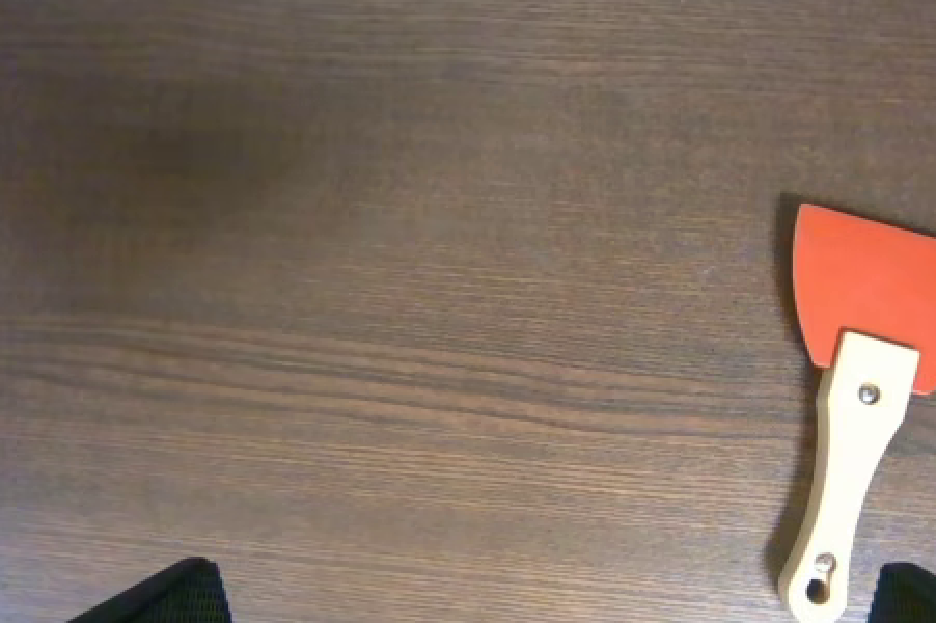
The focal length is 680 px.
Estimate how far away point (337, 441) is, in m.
0.320
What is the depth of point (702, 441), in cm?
31.2
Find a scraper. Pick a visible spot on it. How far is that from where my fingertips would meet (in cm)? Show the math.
Where the fingertips would meet: at (540, 594), depth ≈ 9.5 cm
Scraper: at (901, 293), depth ≈ 30.2 cm
Ahead = object depth − fingertip depth = 30.2 − 9.5 = 20.7 cm
Right of the fingertips ≈ 16.2 cm
Down from the fingertips ≈ -5.9 cm
Distance = √(ahead² + right² + down²) = √(20.7² + 16.2² + (-5.9)²) = 26.9 cm
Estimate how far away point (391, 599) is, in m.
0.310
